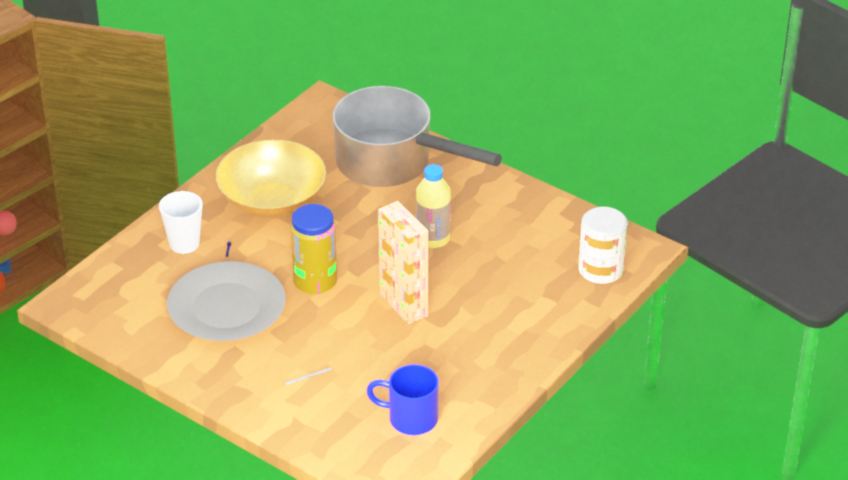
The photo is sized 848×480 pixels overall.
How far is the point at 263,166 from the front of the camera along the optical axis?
372.2cm

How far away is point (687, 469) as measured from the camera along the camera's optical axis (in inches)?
176.23

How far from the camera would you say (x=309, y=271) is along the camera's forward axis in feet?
11.348

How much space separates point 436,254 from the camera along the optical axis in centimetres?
357.4

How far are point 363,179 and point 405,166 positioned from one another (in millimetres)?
78

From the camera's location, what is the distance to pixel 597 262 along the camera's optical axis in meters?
3.485

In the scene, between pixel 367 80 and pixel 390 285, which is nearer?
pixel 390 285

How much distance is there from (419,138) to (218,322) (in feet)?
1.646

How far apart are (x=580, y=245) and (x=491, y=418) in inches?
15.01

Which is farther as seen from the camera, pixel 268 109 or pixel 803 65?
pixel 268 109

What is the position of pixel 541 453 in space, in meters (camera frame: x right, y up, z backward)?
(0.249, -0.453, -4.511)

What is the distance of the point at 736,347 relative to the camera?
4760 mm

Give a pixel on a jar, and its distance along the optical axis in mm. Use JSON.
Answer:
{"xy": [314, 249], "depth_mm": 3427}

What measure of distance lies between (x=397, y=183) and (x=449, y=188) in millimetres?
190

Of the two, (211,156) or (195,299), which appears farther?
(211,156)

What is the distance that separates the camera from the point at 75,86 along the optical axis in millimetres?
4577

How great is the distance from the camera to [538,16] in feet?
18.848

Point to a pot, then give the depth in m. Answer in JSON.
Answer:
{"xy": [390, 137], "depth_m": 3.811}

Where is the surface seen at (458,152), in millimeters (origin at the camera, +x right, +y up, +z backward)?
(59, 149, -3619)
